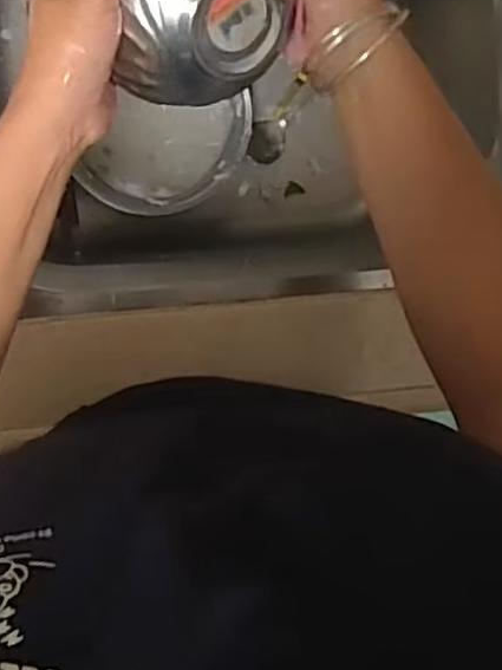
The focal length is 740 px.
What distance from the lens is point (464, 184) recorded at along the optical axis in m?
0.374

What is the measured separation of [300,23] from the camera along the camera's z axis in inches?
15.79

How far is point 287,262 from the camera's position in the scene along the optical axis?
2.096ft

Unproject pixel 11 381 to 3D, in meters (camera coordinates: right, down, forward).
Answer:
(-0.160, 0.029, 0.485)

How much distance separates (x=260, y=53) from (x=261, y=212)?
0.342 m

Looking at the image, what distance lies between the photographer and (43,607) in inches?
8.83

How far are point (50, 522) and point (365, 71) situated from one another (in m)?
0.284

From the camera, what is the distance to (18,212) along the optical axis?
0.359 meters

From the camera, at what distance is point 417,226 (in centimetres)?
38.8

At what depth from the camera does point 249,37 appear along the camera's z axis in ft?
1.234

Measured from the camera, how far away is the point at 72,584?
232 mm

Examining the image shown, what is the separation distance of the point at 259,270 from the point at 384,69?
26.7 centimetres

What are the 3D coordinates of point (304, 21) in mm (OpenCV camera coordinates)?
(29, -174, 402)

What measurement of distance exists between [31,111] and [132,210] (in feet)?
1.100

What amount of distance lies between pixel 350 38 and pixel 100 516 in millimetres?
286

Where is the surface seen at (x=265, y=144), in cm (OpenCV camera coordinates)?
(1.2, -19.0, 72.2)

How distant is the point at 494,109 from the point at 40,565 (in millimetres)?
519

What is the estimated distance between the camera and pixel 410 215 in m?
0.391
